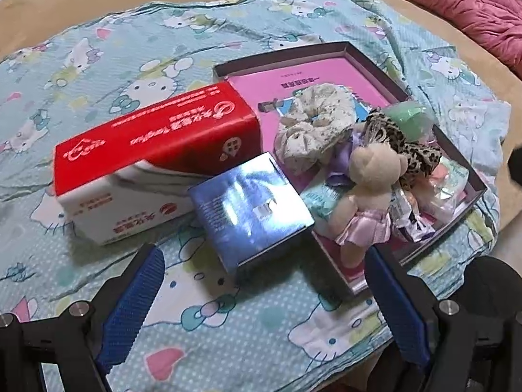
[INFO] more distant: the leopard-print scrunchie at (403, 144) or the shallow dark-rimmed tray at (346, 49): shallow dark-rimmed tray
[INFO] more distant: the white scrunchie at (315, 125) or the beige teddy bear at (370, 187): white scrunchie
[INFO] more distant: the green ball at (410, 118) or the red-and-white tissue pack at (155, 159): green ball
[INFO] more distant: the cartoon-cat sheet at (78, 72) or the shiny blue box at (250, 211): cartoon-cat sheet
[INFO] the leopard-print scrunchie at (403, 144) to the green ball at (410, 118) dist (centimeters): 5
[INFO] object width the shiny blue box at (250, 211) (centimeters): 8
